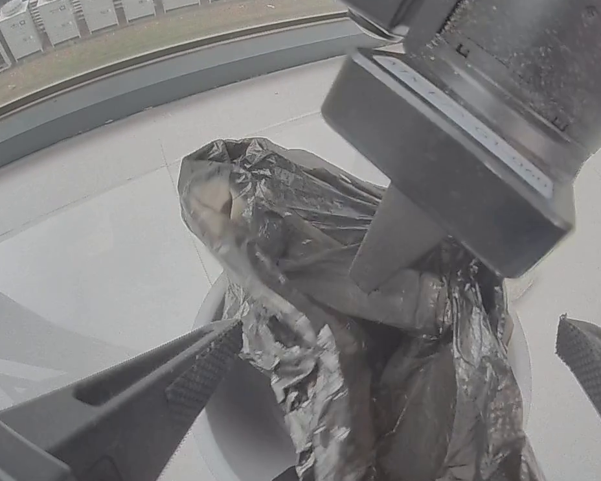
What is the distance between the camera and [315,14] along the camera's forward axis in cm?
61.4

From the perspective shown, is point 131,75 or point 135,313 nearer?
point 135,313

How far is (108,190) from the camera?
20.11 inches

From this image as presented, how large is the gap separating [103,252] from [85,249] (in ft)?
0.097

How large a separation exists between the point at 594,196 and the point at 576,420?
448 mm

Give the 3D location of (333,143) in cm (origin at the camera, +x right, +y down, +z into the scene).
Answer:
(5.3, -16.4, 56.0)

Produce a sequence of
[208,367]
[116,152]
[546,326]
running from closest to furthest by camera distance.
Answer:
[208,367], [546,326], [116,152]

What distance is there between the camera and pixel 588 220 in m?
0.503

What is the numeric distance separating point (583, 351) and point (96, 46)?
70.1 cm

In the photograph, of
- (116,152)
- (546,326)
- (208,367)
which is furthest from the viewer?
(116,152)

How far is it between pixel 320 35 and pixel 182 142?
1.131ft

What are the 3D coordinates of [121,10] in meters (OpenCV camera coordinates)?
(-0.319, -0.351, 0.457)

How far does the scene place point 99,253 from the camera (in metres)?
0.472

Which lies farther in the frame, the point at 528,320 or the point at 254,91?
the point at 254,91

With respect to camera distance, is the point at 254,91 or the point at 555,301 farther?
the point at 254,91

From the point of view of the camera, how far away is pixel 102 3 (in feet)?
1.420

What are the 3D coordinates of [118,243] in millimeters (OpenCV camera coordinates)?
(-263, 12, 479)

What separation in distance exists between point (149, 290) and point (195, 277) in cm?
6.4

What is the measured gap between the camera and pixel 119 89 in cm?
52.5

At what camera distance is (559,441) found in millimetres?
363

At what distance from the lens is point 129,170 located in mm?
525

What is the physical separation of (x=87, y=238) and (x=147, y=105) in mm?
247

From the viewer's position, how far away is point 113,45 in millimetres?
505
